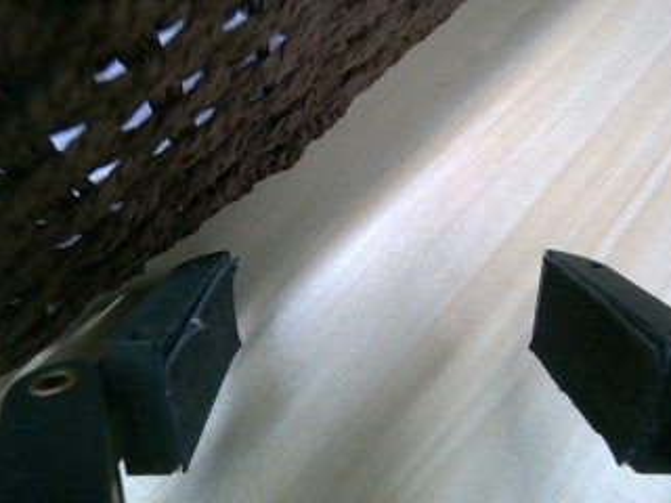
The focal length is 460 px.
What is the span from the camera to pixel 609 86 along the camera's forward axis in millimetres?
156

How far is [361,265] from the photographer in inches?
5.19

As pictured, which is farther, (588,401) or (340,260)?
(340,260)

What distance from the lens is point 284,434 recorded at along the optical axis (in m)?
0.118

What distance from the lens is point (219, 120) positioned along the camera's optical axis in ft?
0.320

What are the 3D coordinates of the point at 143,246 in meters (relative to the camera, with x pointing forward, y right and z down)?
(0.113, -0.047, -0.001)

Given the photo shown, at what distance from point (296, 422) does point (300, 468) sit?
1.1 cm

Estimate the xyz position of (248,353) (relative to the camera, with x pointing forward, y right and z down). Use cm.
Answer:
(12.3, -2.3, 2.7)

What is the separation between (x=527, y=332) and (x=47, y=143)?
12.3 cm

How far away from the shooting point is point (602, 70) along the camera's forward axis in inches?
6.19

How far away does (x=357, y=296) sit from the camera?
5.09 inches

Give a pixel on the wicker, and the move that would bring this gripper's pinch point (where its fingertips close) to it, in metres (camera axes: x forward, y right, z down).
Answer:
(107, 116), offset (-0.039, -0.048, -0.030)

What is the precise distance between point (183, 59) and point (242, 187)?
53mm

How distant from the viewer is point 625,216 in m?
0.142

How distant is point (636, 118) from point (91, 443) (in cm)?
17.8

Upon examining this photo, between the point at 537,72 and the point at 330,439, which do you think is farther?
the point at 537,72

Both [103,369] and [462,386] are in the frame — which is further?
[462,386]

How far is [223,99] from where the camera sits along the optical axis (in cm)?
9.4
